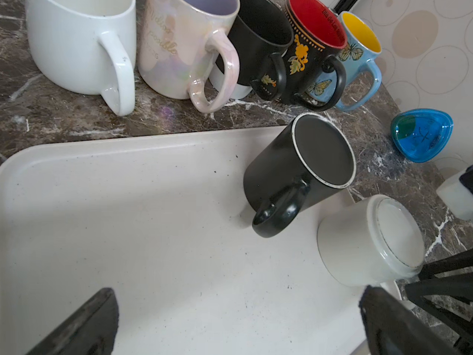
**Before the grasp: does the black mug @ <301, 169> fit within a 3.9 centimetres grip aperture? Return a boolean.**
False

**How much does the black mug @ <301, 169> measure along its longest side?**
About 12.3 centimetres

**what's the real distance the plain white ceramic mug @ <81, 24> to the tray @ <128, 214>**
About 15.3 centimetres

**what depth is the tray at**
About 22.6 centimetres

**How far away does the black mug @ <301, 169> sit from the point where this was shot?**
About 22.3 centimetres

